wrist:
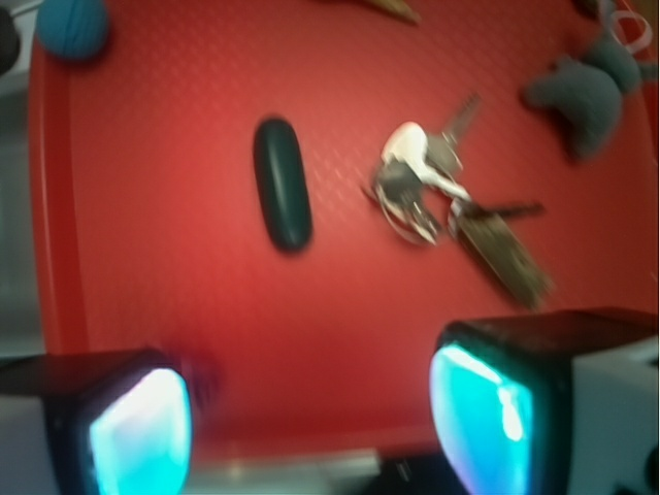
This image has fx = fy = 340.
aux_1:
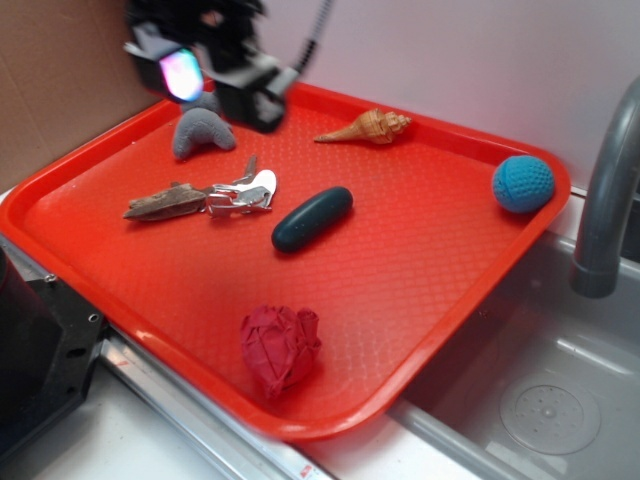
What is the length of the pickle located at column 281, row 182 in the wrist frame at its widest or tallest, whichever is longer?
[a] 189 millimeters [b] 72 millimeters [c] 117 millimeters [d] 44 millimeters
b
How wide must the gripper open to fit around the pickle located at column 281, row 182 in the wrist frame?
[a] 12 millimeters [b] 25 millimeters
b
